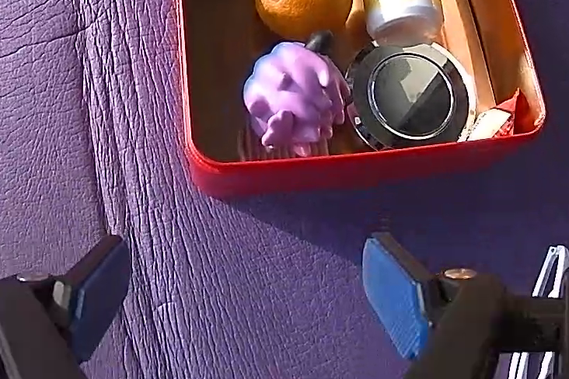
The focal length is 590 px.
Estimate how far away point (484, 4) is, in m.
0.335
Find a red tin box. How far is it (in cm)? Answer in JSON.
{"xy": [358, 161], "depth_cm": 27.0}
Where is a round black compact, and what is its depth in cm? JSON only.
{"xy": [409, 99], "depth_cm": 31.0}
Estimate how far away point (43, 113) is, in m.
0.333
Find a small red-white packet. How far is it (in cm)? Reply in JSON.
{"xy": [490, 123], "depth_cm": 30.0}
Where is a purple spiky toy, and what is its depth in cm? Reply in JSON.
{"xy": [293, 95], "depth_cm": 26.9}
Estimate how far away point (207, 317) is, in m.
0.297
